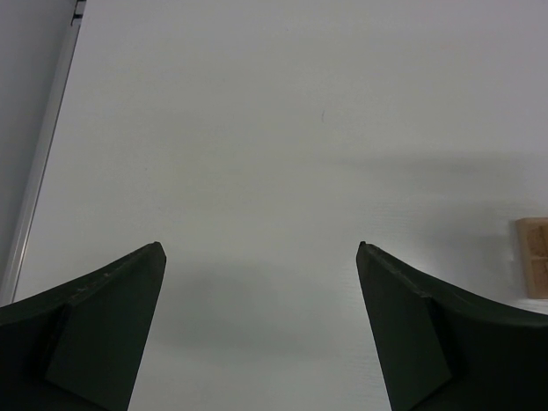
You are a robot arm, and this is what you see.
Is pixel [222, 34] farther from the camera than pixel [108, 364], or is it the other way around? Pixel [222, 34]
I'd like the distance from the camera to pixel [18, 15]. Round it. Spell it out. Forty-eight centimetres
Depth estimate for pixel [368, 340], please. Round it. Spell it out. Thirty-three centimetres
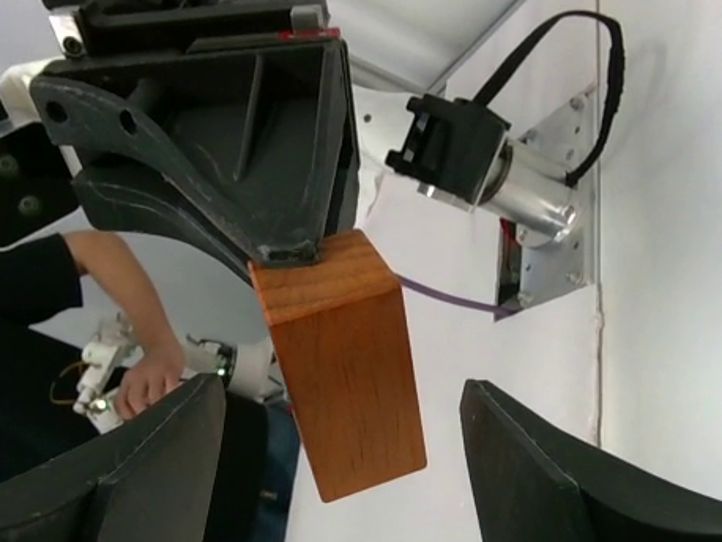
Is pixel [294, 282] farther from the camera than pixel [489, 158], or is it the other way around? Pixel [489, 158]
I'd like the distance from the camera to pixel [22, 388]. Round it. Spell it out. Ninety centimetres
Depth estimate for pixel [374, 73], please. Round it. Spell it out. Ninety-five centimetres
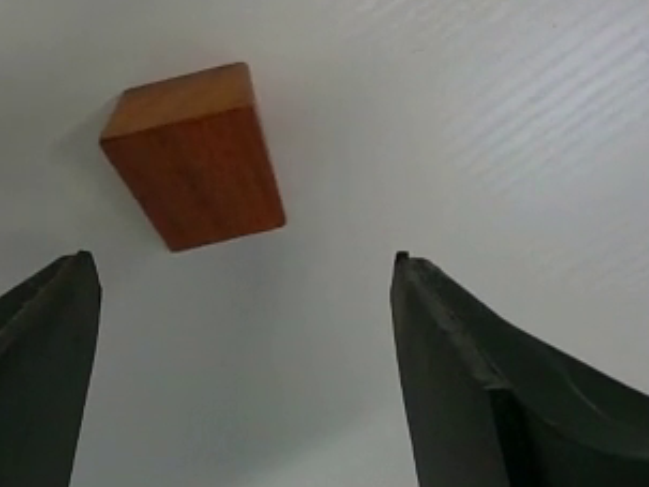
Is pixel [262, 256] farther from the camera than pixel [474, 485], or is it the other way around? Pixel [262, 256]
I'd like the distance from the camera to pixel [339, 342]. Round it. Spell it out. Twenty-two centimetres
Depth estimate for pixel [255, 322], please. Round it. Spell it out. Twenty-one centimetres
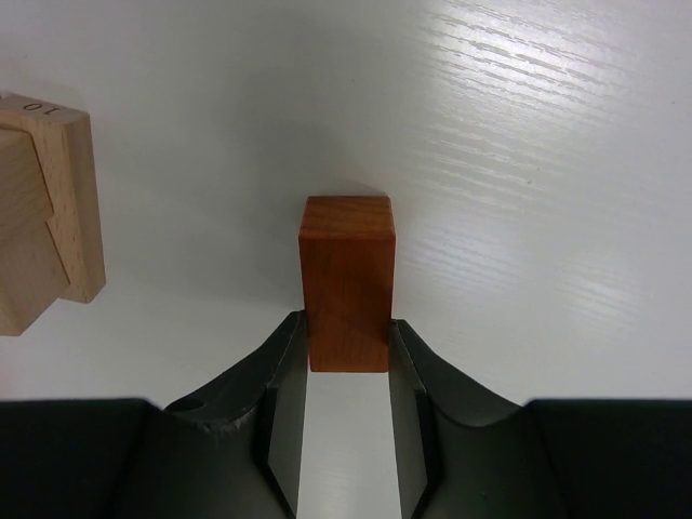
I'd like the distance from the camera to pixel [58, 45]. Round it. Spell it out. Thirteen centimetres
Depth estimate for pixel [117, 96], please. Round it. Spell it out. Fourteen centimetres
